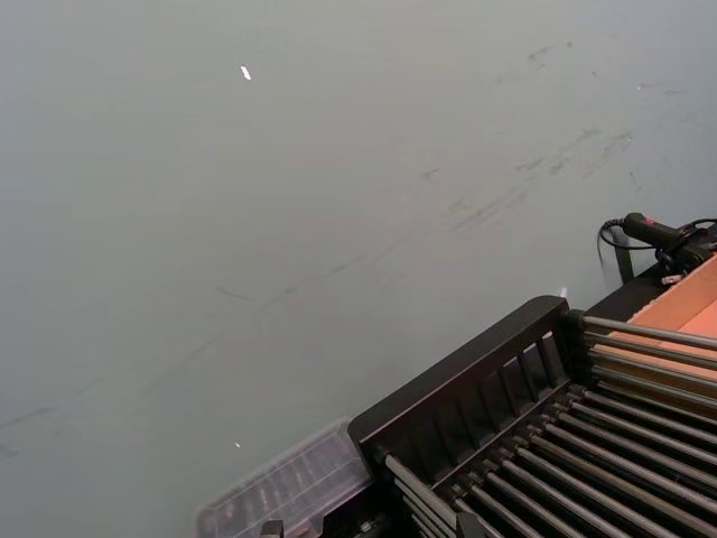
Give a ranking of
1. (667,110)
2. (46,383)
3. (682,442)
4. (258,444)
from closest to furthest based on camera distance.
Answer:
(682,442), (46,383), (258,444), (667,110)

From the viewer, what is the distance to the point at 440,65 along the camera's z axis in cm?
40.6

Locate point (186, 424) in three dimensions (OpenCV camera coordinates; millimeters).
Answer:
(-173, 152, 434)

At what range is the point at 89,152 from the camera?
33.3 cm

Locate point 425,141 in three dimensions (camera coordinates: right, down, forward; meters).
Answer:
(0.060, -0.123, 0.428)

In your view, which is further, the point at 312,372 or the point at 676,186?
the point at 676,186

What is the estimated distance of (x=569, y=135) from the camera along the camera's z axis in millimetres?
503

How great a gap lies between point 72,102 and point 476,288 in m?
0.414

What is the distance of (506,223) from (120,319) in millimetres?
401

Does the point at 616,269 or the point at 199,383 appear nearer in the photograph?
the point at 199,383

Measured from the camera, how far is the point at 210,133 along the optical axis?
0.352 meters

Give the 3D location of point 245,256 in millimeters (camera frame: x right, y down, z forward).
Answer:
(-104, -12, 398)

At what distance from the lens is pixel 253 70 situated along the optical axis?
0.345 m

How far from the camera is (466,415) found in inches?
15.53

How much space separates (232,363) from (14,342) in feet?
0.589

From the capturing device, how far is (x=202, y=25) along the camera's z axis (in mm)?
323

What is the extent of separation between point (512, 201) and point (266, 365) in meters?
0.318

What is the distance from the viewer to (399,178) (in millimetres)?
428

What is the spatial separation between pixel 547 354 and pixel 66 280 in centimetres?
42.2

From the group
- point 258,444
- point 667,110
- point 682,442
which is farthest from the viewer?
point 667,110

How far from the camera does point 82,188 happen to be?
0.341 meters

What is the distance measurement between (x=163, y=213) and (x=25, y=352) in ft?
0.556
